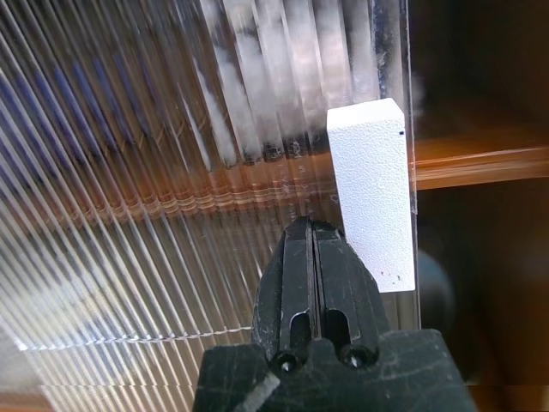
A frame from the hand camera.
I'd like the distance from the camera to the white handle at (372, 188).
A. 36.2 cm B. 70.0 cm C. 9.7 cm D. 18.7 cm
C.
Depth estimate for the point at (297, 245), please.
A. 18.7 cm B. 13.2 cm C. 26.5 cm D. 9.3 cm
D.
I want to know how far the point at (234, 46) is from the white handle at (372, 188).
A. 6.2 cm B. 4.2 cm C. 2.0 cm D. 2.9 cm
A.
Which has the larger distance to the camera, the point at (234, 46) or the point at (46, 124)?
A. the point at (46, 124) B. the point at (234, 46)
A.
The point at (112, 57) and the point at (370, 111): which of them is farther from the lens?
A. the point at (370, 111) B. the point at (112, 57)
B.
